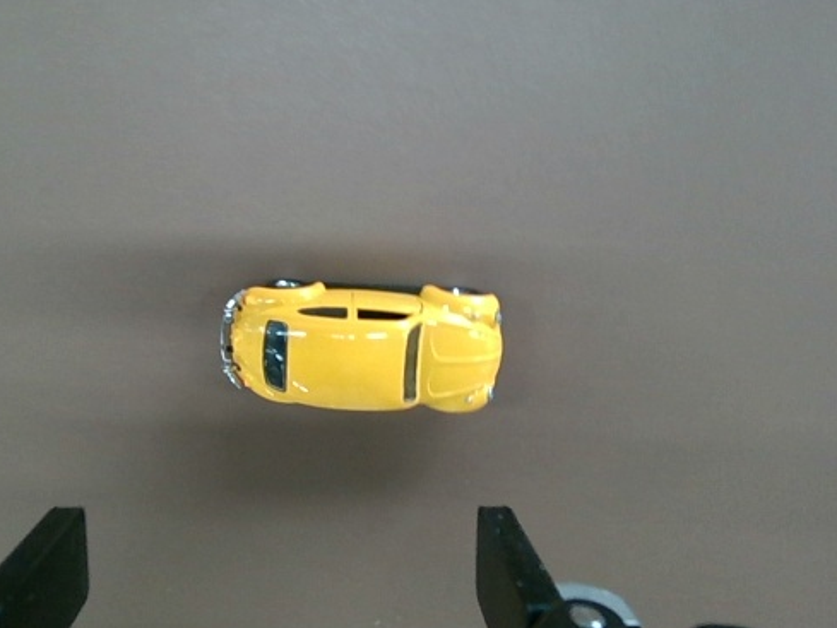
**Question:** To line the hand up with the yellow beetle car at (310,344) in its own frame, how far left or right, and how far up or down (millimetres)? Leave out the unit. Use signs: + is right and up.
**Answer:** (5, 28)

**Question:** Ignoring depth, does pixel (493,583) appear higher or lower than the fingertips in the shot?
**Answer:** Lower.

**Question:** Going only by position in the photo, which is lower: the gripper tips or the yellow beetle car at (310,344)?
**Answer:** The gripper tips.

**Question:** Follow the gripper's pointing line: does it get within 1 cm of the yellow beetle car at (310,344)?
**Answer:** Nope.

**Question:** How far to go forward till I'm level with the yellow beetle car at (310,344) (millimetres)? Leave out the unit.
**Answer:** 78

